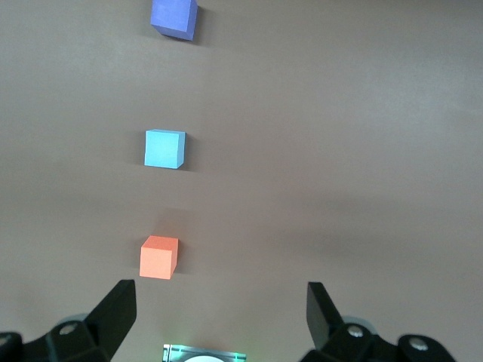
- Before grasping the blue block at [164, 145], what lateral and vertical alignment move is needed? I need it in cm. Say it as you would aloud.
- left: twelve centimetres; up: eight centimetres
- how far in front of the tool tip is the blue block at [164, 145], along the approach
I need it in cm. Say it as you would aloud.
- thirty-six centimetres
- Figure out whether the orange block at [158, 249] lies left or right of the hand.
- left
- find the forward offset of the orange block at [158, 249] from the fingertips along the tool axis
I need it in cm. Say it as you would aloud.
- thirty-nine centimetres
